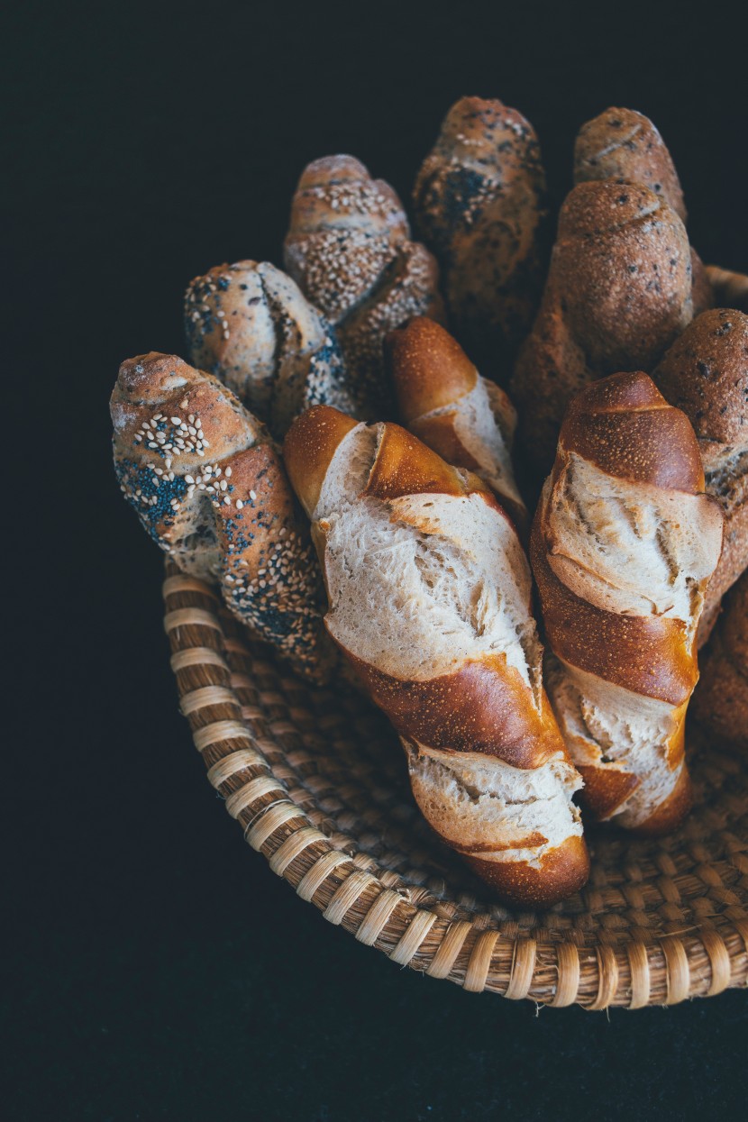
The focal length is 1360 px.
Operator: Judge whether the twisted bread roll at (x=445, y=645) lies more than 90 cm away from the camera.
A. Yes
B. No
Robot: B
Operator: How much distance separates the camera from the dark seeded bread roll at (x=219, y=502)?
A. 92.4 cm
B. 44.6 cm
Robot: B
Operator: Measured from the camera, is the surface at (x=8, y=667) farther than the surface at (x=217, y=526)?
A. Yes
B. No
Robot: A
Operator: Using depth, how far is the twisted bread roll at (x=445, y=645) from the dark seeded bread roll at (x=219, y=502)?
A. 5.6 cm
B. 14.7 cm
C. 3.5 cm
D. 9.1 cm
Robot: D
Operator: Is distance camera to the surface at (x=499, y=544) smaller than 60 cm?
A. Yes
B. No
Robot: A
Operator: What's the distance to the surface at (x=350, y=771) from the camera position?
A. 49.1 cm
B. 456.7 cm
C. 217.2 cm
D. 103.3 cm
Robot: A
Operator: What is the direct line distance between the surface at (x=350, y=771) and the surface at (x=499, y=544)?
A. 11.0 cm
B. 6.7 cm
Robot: A
